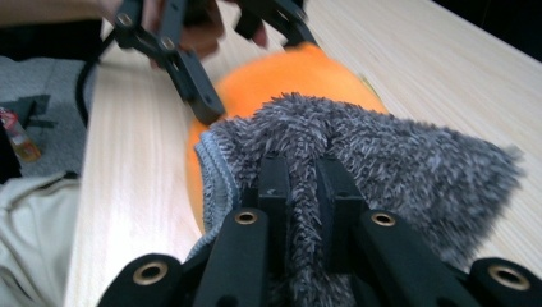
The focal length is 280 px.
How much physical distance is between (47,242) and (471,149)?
0.34 m

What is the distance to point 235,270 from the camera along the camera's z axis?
0.05 m

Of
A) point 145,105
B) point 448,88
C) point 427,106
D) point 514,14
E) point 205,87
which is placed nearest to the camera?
point 205,87

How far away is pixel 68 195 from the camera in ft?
0.96

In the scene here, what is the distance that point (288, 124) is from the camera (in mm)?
88

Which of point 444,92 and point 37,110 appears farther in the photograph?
point 37,110

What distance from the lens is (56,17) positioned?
264 mm

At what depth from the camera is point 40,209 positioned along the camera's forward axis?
280 mm

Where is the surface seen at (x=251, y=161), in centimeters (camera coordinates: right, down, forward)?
(-0.6, 0.3, 8.9)

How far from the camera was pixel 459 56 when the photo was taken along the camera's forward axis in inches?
16.01

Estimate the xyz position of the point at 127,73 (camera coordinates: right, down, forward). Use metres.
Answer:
(-0.161, -0.089, 0.310)

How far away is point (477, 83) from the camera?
360mm

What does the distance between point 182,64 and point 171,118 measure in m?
0.13

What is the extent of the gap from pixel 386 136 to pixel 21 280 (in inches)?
12.92

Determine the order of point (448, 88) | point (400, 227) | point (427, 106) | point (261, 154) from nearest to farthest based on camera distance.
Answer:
point (400, 227)
point (261, 154)
point (427, 106)
point (448, 88)

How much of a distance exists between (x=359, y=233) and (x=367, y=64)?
0.35 metres

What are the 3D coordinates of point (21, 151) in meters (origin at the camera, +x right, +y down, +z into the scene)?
(-0.910, -0.006, 1.006)

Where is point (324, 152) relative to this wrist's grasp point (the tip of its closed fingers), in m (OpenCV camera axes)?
(0.009, -0.007, -0.020)

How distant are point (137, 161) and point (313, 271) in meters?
0.20

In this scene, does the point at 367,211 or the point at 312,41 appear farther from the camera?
the point at 312,41

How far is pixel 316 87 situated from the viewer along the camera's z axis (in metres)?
0.11

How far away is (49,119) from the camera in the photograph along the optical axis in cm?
121.2

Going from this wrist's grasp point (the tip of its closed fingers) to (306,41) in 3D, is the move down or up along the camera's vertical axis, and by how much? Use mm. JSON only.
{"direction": "up", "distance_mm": 80}

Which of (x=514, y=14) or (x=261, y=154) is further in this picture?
(x=514, y=14)

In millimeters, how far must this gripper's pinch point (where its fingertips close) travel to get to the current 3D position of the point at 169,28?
103

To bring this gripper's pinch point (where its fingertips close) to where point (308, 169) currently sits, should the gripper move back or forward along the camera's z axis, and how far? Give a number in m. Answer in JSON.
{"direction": "back", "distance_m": 0.021}

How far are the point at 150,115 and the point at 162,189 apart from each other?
90 mm
